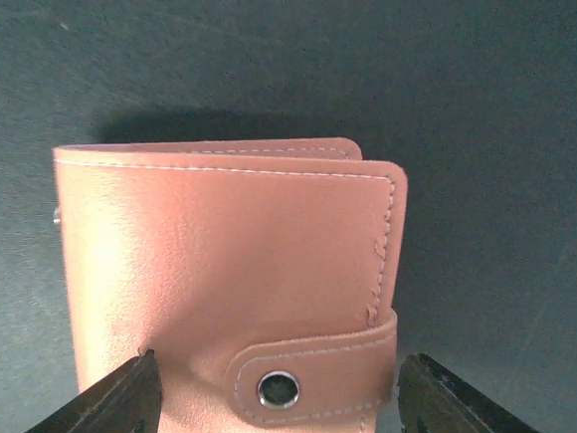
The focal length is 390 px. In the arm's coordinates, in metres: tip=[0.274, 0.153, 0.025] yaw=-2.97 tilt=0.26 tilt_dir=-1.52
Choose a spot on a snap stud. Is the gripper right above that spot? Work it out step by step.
Snap stud: at (279, 388)
Where the gripper would land: (280, 375)
Error right in the picture ≈ -0.001 m
Error up in the picture ≈ 0.000 m
Picture right, in the arm's axes = (cos(yaw), sin(yaw)) = (cos(-2.97), sin(-2.97)) = (-0.985, -0.171)
Picture up, in the arm's axes = (-sin(yaw), cos(yaw)) = (0.171, -0.985)
Move = error right × picture right + error up × picture up = -0.001 × (-0.985, -0.171) + 0.000 × (0.171, -0.985) = (0.001, 0.000) m
Target = tip + move = (0.274, 0.153) + (0.001, 0.000) = (0.275, 0.153) m
Length of the move = √(0.001² + 0.000²) = 0.001 m
Lined up (within 0.02 m)? 0.001 < 0.02, so yes
